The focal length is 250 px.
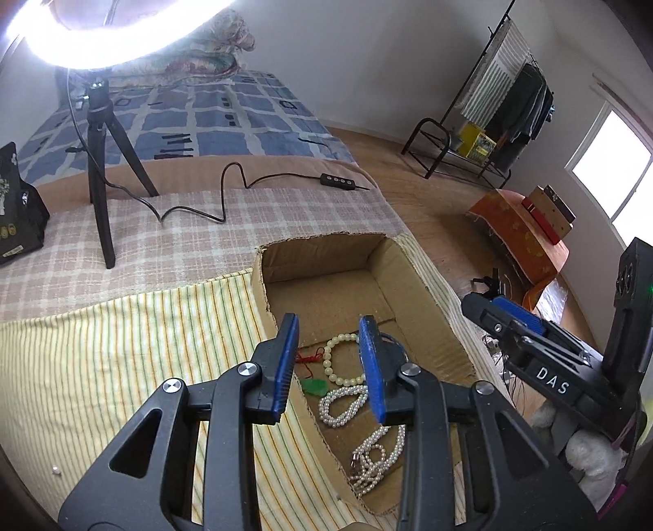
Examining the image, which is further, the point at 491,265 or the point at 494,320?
the point at 491,265

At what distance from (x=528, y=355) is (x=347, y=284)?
0.744ft

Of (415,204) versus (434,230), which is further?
(415,204)

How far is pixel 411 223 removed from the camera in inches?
44.64

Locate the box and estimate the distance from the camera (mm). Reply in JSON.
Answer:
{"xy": [425, 294], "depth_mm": 266}

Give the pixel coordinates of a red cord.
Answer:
(308, 360)

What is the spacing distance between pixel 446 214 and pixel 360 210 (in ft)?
3.80

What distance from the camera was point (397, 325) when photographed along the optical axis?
0.963 ft

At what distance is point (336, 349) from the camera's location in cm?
24.7

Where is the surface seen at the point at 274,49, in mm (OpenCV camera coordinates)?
(-291, -1138, 1004)

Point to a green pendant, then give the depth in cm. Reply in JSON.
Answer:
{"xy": [314, 386], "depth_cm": 21.1}

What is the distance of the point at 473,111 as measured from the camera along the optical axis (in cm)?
137.5

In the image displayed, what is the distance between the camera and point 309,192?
1.341 ft

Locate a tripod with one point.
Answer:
[102,172]

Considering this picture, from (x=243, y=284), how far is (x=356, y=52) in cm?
160.9

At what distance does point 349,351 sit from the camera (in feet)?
0.82

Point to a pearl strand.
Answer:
(341,407)

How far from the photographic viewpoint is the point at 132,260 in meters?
0.22

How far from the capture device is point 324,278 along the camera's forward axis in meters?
0.30

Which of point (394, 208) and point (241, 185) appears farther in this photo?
point (394, 208)

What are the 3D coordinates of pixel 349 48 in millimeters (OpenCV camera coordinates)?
(133, -1271, 1133)

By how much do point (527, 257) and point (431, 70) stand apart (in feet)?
4.89

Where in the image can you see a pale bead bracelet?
(333, 360)
